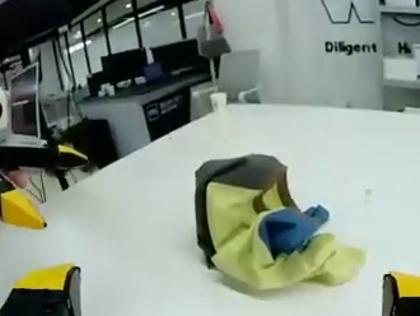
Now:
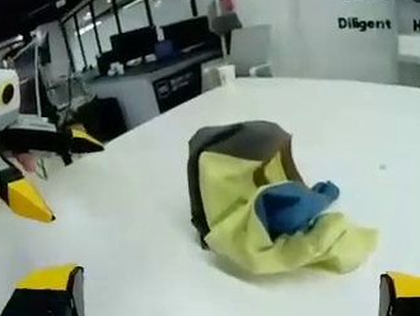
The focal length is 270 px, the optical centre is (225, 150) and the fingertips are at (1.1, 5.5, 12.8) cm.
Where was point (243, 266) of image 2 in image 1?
[248, 283]
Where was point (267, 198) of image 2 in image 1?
[269, 223]
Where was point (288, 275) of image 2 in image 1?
[287, 290]
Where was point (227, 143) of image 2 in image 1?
[231, 175]
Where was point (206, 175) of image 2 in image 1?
[213, 203]
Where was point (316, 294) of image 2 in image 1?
[312, 306]
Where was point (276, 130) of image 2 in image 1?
[275, 163]
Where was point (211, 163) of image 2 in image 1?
[218, 193]
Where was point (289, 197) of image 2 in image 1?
[287, 222]
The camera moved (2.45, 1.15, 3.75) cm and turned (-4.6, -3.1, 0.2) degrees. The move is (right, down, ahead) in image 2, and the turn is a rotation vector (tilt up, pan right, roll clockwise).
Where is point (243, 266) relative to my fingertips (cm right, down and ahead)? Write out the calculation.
Same point in image 1: (248, 283)
Lens distortion: large, but it has little effect on this depth
Without the rotation = (248, 283) rotated by (4.6, 3.1, -0.2) degrees = (262, 258)
Shift in x = 262 - 243 = 19 px
Pixels from centre = 262 - 225 = 37 px
Depth = (focal length * move right - pixels from centre * move ahead) / shift = (270 * 2.45 - 37 * 3.75) / 19 = (661.5 - 138.75) / 19 = 522.75 / 19 = 27.5 cm
Right of the camera: about 2.0 cm
Down from the camera: about 12.7 cm
From the fingertips = (right, down, depth) - fingertips = (2.0, 12.7, 27.5) - (1.1, 5.5, 12.8) = (0.9, 7.2, 14.7) cm
Is that point where the fingertips would close? no
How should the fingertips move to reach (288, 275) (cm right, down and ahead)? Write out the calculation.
Same point in image 1: (287, 290)
Lens distortion: too large to triangulate
Estimated depth: about 27.3 cm
Right of the camera: about 7.0 cm
Down from the camera: about 14.0 cm
From the fingertips = (right, down, depth) - fingertips = (7.0, 14.0, 27.3) - (1.1, 5.5, 12.8) = (5.9, 8.5, 14.5) cm
Is that point where the fingertips would close? no
